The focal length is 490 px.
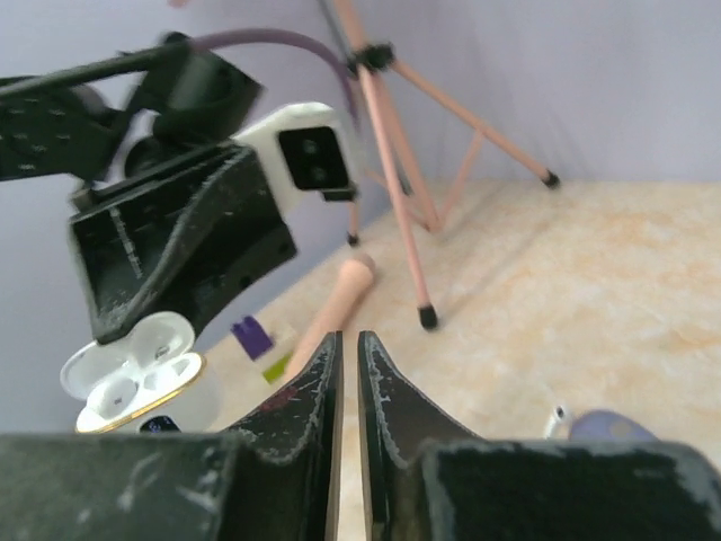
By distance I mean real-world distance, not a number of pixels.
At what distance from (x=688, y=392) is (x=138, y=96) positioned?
434mm

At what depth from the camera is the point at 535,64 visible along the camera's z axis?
2.109ft

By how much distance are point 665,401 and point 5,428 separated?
80.1 centimetres

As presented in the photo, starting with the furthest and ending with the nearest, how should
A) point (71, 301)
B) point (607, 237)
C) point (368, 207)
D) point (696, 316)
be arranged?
point (368, 207) > point (71, 301) > point (607, 237) > point (696, 316)

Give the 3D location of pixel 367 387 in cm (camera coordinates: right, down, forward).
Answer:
(0.1, 2.4, 9.8)

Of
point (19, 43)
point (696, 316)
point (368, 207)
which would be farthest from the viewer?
point (368, 207)

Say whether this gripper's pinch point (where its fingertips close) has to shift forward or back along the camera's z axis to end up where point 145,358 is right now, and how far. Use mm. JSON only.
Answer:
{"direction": "forward", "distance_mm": 47}

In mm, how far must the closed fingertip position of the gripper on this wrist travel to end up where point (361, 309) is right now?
508

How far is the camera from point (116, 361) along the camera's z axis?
0.192 meters

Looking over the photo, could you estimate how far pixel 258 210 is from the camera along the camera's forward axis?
0.282 m

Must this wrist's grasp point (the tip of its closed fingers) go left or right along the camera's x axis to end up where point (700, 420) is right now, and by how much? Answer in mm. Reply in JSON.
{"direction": "right", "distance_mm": 239}

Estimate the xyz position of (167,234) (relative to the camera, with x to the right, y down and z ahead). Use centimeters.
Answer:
(-9.4, -1.7, 23.7)

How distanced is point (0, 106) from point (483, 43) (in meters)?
0.600

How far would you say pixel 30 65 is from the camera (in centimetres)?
62.5

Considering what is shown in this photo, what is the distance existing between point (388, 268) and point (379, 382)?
617 millimetres

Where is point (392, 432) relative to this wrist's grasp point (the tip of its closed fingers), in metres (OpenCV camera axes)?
(0.007, 0.004, -0.074)

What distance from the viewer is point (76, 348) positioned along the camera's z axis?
70.8cm

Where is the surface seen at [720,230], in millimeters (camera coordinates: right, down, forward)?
(362, -40, 482)

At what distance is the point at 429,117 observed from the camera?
85.5cm

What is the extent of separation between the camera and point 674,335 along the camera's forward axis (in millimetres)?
403

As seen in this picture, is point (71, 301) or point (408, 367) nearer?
point (408, 367)

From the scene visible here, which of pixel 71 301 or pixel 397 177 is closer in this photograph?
pixel 397 177

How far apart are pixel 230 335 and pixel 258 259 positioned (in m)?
0.524

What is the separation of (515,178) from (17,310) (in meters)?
0.755

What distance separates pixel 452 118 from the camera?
0.818 meters

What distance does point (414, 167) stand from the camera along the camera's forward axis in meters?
0.629

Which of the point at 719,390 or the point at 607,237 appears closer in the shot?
the point at 719,390
